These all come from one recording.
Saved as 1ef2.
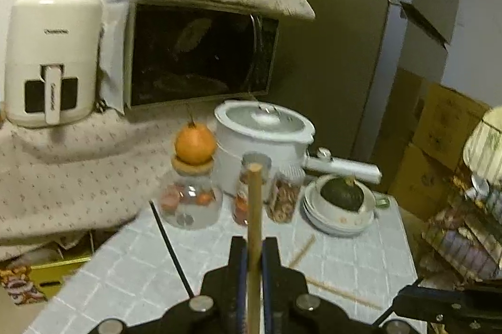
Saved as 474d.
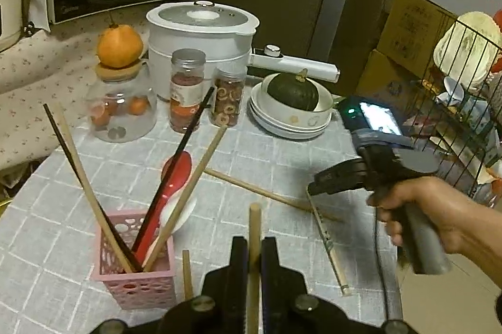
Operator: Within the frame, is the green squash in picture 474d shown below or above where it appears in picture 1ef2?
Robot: above
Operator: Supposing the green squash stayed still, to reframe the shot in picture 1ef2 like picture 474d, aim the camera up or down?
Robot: down
